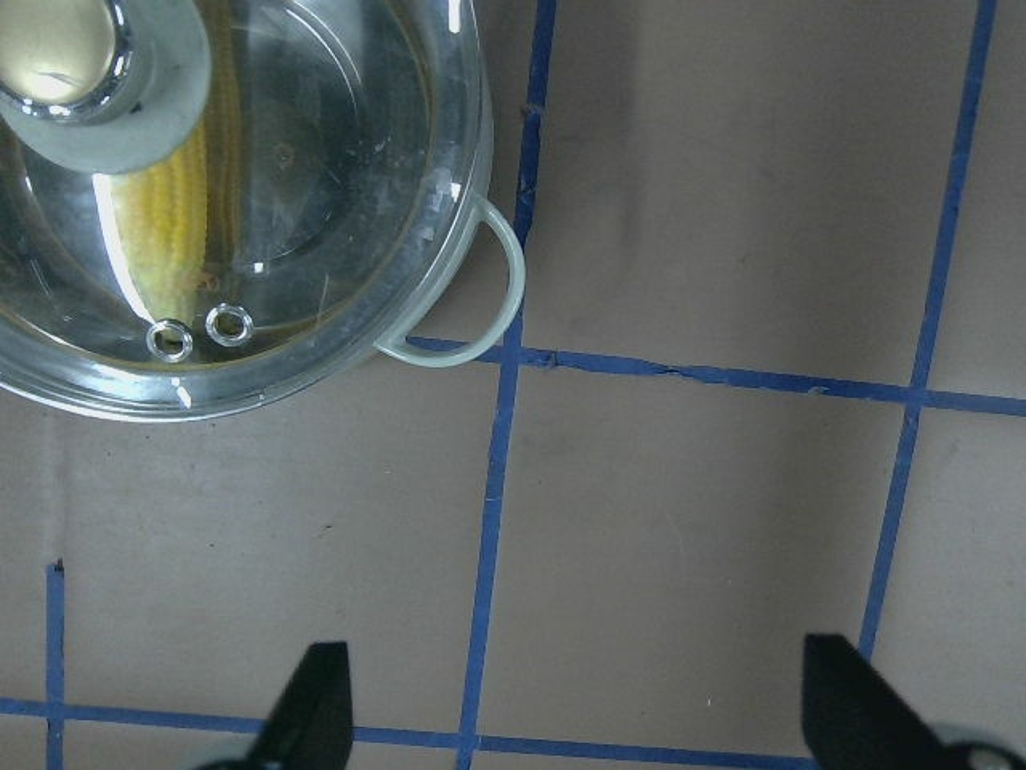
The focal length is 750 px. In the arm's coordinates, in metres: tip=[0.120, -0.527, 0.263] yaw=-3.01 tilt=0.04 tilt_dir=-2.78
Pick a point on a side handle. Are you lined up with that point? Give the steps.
Side handle: at (483, 307)
Going straight down, the gripper lands at: (518, 438)
Gap right in the image ≈ -0.017 m
Gap up in the image ≈ 0.076 m
Image right, in the arm's axes = (cos(yaw), sin(yaw)) = (cos(-3.01), sin(-3.01)) = (-0.991, -0.131)
Image up, in the arm's axes = (-sin(yaw), cos(yaw)) = (0.131, -0.991)
Move = gap right × image right + gap up × image up = -0.017 × (-0.991, -0.131) + 0.076 × (0.131, -0.991) = (0.027, -0.073) m
Target = tip + move = (0.120, -0.527) + (0.027, -0.073) = (0.147, -0.600) m
Length of the move = √(0.027² + (-0.073)²) = 0.078 m
Lined up (within 0.02 m)? 0.078 ≥ 0.02, so no
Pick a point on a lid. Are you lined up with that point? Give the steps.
Lid: at (337, 194)
Going straight down, the gripper lands at: (518, 438)
Gap right in the image ≈ -0.087 m
Gap up in the image ≈ 0.130 m
Image right, in the arm's axes = (cos(yaw), sin(yaw)) = (cos(-3.01), sin(-3.01)) = (-0.991, -0.131)
Image up, in the arm's axes = (-sin(yaw), cos(yaw)) = (0.131, -0.991)
Move = gap right × image right + gap up × image up = -0.087 × (-0.991, -0.131) + 0.130 × (0.131, -0.991) = (0.103, -0.117) m
Target = tip + move = (0.120, -0.527) + (0.103, -0.117) = (0.223, -0.644) m
Length of the move = √(0.103² + (-0.117)²) = 0.156 m
Lined up (within 0.02 m)? 0.156 ≥ 0.02, so no
